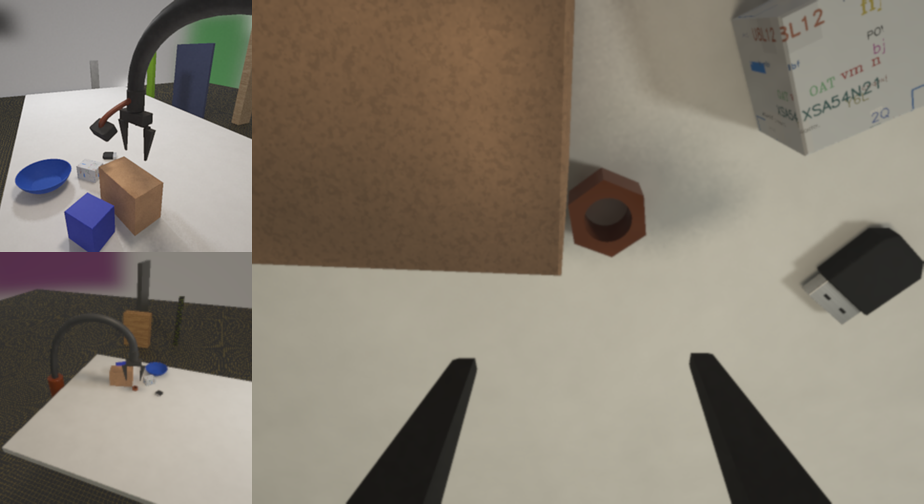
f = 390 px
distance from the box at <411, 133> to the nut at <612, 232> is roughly 11.7 centimeters
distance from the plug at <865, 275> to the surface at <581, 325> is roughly 14.5 centimeters
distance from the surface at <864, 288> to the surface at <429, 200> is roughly 20.8 centimeters
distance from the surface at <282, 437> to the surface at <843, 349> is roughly 36.1 centimeters
